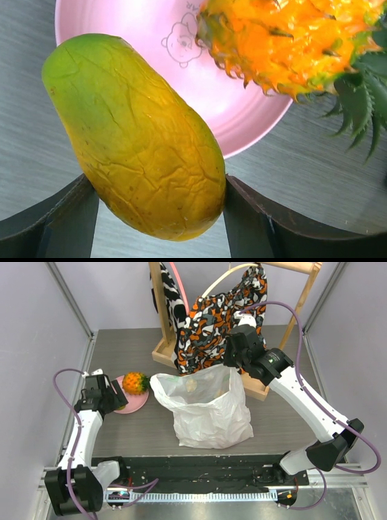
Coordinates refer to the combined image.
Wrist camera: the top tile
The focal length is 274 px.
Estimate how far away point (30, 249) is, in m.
0.07
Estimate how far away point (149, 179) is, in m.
0.11
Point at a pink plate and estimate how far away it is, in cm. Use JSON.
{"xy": [130, 19], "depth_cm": 21.4}
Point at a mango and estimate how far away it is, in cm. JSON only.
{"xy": [130, 132], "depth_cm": 10.8}
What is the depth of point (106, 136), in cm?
10.9
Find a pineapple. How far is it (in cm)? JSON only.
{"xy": [283, 27], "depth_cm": 14.4}
